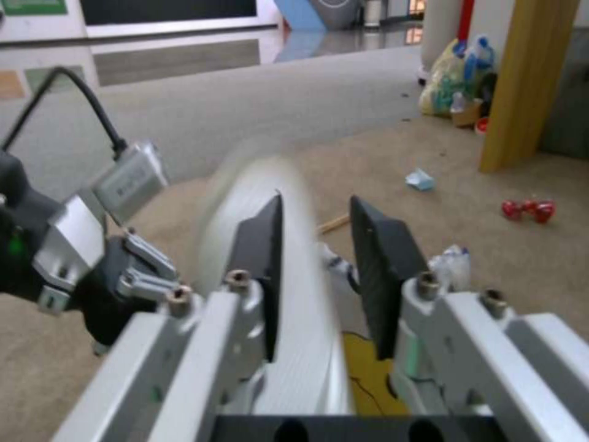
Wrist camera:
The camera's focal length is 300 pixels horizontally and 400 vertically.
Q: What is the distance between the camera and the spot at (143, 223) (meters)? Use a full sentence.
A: The range from the camera to the spot at (143, 223) is 0.938 meters.
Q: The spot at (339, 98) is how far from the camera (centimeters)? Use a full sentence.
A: The spot at (339, 98) has a depth from the camera of 208.7 centimeters.
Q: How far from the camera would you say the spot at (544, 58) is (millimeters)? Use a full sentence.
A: The spot at (544, 58) appears at a camera distance of 1076 millimeters.
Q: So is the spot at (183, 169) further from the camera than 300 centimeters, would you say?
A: Nope
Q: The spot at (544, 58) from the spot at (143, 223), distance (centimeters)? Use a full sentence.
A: The segment joining the spot at (544, 58) and the spot at (143, 223) has a length of 147.8 centimeters.
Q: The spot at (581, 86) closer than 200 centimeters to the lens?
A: Yep
